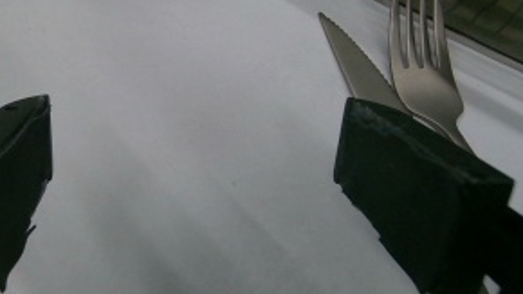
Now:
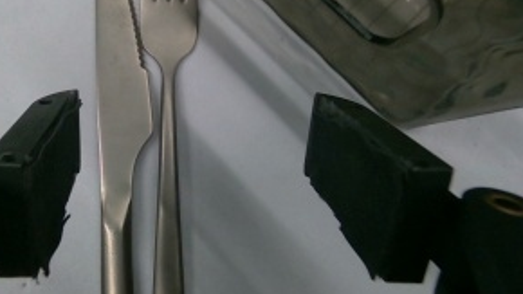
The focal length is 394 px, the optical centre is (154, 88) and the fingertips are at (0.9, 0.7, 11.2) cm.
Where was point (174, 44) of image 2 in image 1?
[443, 105]
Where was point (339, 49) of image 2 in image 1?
out of view
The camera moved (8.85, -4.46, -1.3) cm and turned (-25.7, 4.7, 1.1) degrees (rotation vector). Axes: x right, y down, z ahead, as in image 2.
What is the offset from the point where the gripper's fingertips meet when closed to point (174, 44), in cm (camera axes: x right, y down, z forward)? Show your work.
In image 1: (443, 105)
Lens distortion: small
Without the rotation = (443, 105) rotated by (25.7, -4.7, -1.1) degrees = (417, -82)
Shift in x = 417 - 174 = 243 px
Pixels from centre = 417 - 154 = 263 px
Depth = (focal length × move right - pixels from centre × move ahead) / shift = (394 × 8.85 - 263 × (-1.3)) / 243 = (3486.9 - (-341.9)) / 243 = 3828.8 / 243 = 15.8 cm
Right of the camera = (x - centre x) × depth / focal length = (174 - 154) × 15.8 / 394 = 0.8 cm
Down from the camera = (y - centre y) × depth / focal length = (44 - 88) × 15.8 / 394 = -1.8 cm
Offset = (right, down, depth) - fingertips = (0.8, -1.8, 15.8) - (0.9, 0.7, 11.2) = (-0.1, -2.5, 4.6) cm
Between the fingers? no
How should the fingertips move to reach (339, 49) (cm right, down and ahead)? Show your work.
In image 1: out of view, so can't triangulate
Depth by eye ≈ 14.1 cm
Right of the camera = (x - centre x) × depth / focal length = (339 - 154) × 14.1 / 394 = 6.6 cm
Down from the camera = (y - centre y) × depth / focal length = (49 - 88) × 14.1 / 394 = -1.4 cm
Offset = (right, down, depth) - fingertips = (6.6, -1.4, 14.1) - (0.9, 0.7, 11.2) = (5.7, -2.1, 2.9) cm
Between the fingers? no
